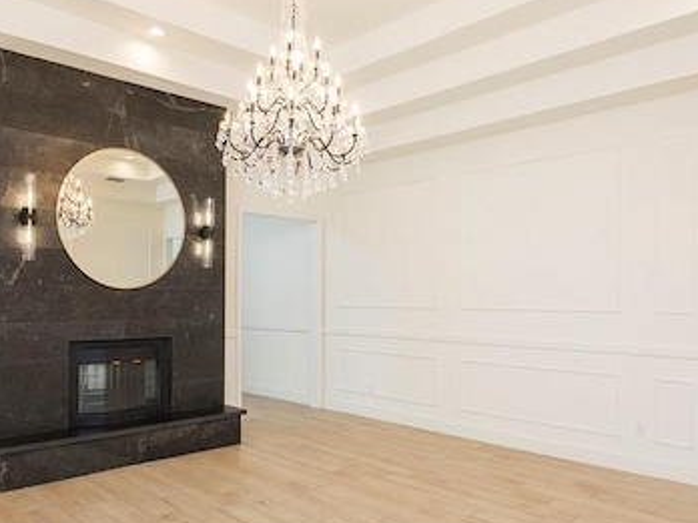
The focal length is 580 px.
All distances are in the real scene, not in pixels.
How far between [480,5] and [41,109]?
3.34 m

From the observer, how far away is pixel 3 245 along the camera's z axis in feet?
12.9

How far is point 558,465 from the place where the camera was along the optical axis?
5.06 metres

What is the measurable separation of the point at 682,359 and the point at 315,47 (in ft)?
11.8

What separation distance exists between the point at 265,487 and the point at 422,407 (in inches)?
102

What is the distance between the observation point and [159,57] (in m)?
4.72

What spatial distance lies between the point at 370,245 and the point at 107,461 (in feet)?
12.4

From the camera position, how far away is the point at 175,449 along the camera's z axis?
467cm

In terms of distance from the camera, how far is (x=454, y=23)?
15.5 ft

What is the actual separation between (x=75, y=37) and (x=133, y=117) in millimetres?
809

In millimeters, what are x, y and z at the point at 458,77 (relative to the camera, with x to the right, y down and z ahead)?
(856, -1523, 5210)

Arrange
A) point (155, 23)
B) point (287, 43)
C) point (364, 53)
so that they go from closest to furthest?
point (287, 43)
point (155, 23)
point (364, 53)

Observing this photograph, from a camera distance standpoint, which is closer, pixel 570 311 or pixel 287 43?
pixel 287 43

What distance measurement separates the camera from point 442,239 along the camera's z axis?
6.25 metres

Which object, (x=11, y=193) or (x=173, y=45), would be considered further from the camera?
(x=173, y=45)

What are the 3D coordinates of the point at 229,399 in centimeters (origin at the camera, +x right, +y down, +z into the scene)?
(-128, 147, 595)

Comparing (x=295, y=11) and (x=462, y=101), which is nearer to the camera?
(x=295, y=11)

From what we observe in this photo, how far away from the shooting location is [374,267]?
267 inches

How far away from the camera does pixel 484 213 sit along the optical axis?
19.6 feet

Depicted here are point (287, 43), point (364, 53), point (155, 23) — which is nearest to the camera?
point (287, 43)

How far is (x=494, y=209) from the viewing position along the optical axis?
5908mm

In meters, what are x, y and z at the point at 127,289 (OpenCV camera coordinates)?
(-1.89, 0.24, 4.68)

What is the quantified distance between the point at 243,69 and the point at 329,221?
7.93ft
